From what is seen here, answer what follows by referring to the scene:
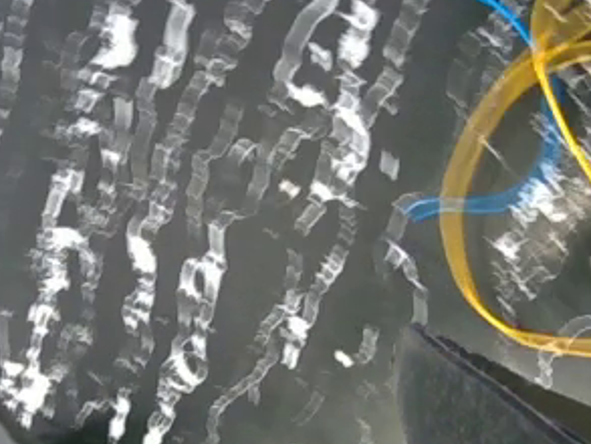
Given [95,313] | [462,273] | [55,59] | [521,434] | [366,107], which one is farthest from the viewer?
[55,59]

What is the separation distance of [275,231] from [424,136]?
0.096m

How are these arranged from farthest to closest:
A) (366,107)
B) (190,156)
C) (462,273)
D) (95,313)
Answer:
(95,313) > (190,156) > (366,107) > (462,273)

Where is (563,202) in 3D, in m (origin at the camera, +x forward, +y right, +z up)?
(0.330, 0.104, 0.007)

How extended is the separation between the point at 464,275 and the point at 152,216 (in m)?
0.205

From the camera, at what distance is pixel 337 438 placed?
0.393 m

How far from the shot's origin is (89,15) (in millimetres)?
526

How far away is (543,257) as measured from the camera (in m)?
0.335

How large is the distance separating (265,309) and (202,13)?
0.176 m

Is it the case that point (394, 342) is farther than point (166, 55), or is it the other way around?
point (166, 55)

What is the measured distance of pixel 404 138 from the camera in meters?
0.376

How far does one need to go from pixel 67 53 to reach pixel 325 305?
275 millimetres

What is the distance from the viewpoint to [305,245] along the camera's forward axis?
409 millimetres

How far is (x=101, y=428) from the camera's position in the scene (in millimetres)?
508

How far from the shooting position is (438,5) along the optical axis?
366 mm

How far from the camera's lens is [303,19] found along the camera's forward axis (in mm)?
413

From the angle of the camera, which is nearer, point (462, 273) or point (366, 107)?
point (462, 273)

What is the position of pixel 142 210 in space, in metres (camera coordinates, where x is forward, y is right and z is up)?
(0.488, -0.096, 0.007)

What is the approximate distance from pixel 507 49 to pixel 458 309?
4.40 inches

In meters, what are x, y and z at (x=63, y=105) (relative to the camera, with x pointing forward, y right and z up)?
(0.543, -0.164, 0.082)

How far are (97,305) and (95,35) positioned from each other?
0.596 feet

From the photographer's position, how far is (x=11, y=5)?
58.8cm

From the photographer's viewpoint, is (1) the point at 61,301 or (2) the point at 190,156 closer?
(2) the point at 190,156
